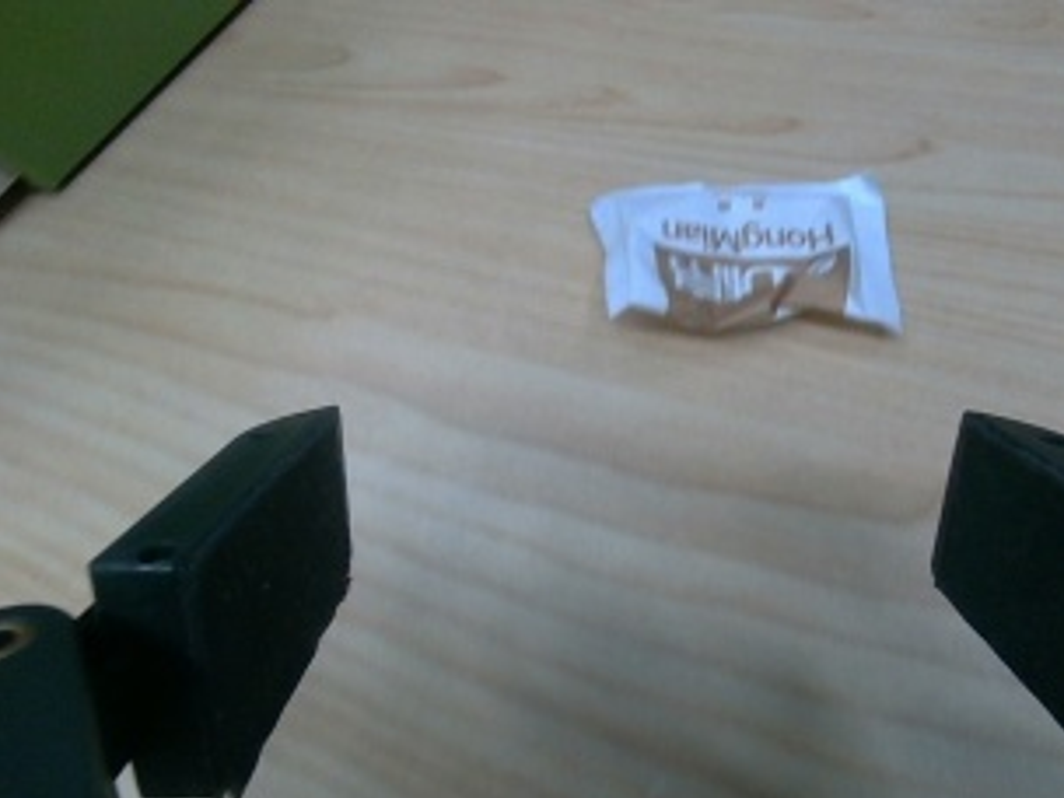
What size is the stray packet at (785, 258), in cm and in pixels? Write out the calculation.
Real size ≈ 6.2 cm
Edges: (602, 266), (889, 254)
Size in pixels = √((889 - 602)² + (266 - 254)²) = 287 px
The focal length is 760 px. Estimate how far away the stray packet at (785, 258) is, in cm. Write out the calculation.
Distance = focal length × real size / size in pixels = 760 × 6.2 / 287 = 16.4 cm
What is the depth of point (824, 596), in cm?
12.8
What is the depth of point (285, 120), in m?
0.212
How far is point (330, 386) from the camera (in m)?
0.159
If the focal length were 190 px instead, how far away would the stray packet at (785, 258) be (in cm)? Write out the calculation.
Distance = focal length × real size / size in pixels = 190 × 6.2 / 287 = 4.1 cm
